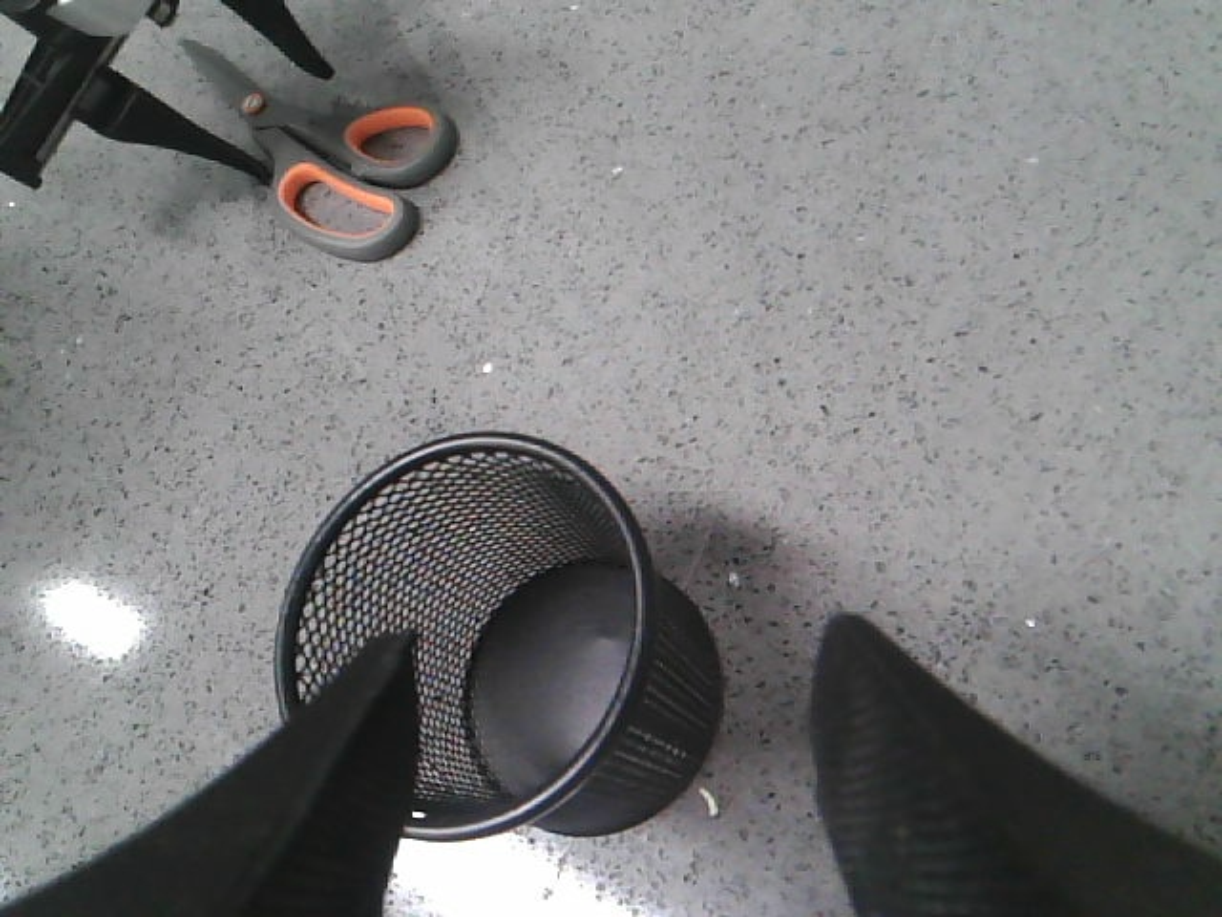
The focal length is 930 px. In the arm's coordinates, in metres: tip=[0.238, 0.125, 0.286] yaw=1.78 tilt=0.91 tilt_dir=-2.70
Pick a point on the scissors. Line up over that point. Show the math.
Scissors: at (312, 148)
Where the gripper would land: (801, 836)
Offset right in the picture ≈ -0.176 m
Offset up in the picture ≈ 0.292 m
Picture right, in the arm's axes = (cos(yaw), sin(yaw)) = (cos(1.78), sin(1.78)) = (-0.208, 0.978)
Picture up, in the arm's axes = (-sin(yaw), cos(yaw)) = (-0.978, -0.208)
Move = offset right · picture right + offset up · picture up = -0.176 · (-0.208, 0.978) + 0.292 · (-0.978, -0.208) = (-0.249, -0.233) m
New position = tip + move = (0.238, 0.125) + (-0.249, -0.233) = (-0.011, -0.108) m
Distance to move = √((-0.249)² + (-0.233)²) = 0.341 m
Lined up to begin with (within 0.02 m)? 0.341 ≥ 0.02, so no
